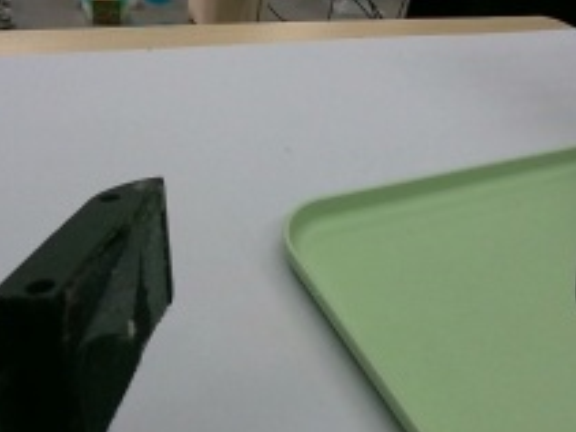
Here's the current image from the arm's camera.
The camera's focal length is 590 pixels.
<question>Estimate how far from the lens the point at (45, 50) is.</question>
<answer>around 47.5 cm</answer>
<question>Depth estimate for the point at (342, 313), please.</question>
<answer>around 26.9 cm</answer>
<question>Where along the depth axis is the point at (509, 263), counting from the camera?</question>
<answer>around 31.3 cm</answer>
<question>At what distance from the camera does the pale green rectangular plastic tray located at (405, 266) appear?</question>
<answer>around 29.9 cm</answer>
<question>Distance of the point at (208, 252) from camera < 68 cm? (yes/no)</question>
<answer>yes</answer>
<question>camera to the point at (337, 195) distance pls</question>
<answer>around 31.9 cm</answer>
